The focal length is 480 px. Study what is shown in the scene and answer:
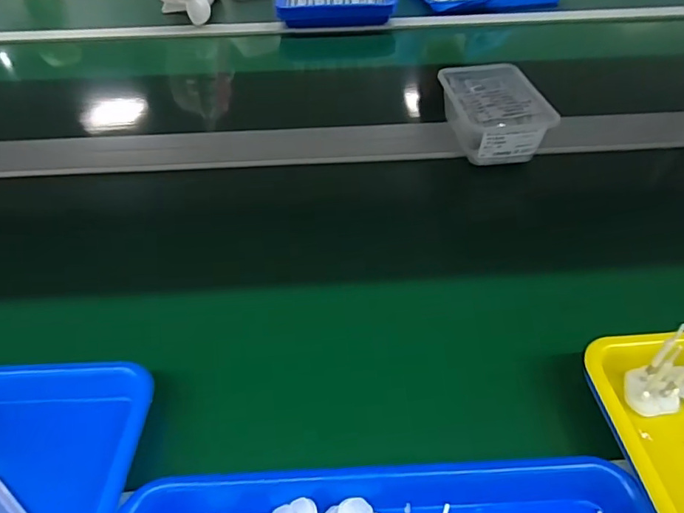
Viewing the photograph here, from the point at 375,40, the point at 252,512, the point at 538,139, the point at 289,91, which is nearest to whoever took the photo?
the point at 252,512

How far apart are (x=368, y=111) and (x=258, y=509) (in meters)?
0.978

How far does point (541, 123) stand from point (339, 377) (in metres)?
0.454

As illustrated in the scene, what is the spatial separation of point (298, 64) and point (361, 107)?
0.183 m

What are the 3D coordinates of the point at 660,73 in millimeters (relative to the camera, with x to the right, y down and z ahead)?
(834, -480, 1216)

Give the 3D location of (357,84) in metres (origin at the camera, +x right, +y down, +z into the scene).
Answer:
(0.036, -0.405, 1.102)

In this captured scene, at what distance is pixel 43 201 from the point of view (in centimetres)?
155.4

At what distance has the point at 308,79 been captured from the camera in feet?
3.654

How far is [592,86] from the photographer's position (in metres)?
1.357

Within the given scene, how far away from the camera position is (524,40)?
1.399 m

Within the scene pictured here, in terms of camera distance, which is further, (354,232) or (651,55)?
(651,55)

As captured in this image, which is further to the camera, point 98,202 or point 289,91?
point 98,202

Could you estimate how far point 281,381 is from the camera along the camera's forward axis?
73.7cm

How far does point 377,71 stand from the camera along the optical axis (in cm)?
108.4

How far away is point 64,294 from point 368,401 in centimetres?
138.0

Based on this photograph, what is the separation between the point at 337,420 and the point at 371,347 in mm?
117

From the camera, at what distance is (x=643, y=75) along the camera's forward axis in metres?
1.244

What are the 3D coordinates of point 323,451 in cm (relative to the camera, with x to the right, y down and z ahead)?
(-2.6, 28.0, 70.9)

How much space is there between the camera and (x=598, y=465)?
0.321 meters

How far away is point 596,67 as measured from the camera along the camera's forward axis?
1.315 m

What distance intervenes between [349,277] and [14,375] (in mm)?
461

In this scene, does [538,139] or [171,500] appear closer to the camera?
[171,500]

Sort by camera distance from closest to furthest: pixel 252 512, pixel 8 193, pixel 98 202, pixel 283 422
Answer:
pixel 252 512, pixel 283 422, pixel 8 193, pixel 98 202
